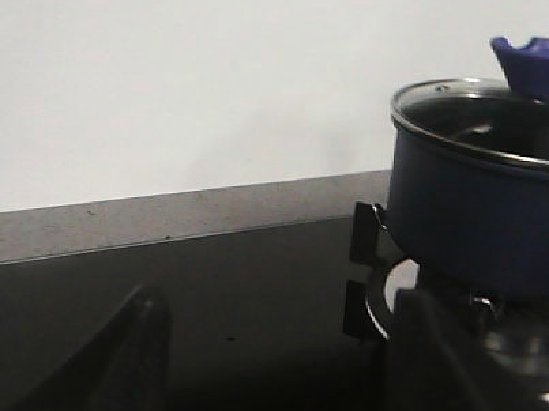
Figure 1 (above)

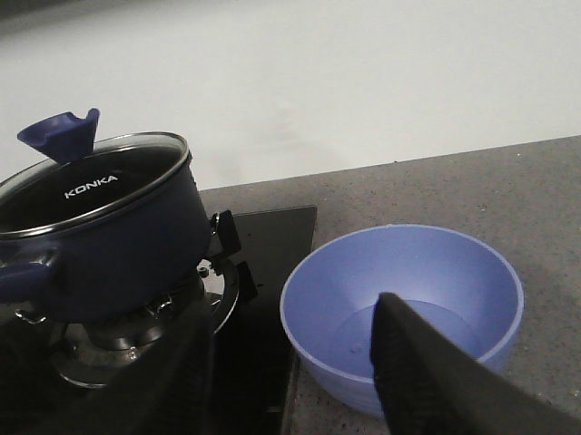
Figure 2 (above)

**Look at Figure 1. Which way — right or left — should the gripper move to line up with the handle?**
right

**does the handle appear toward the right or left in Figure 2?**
left

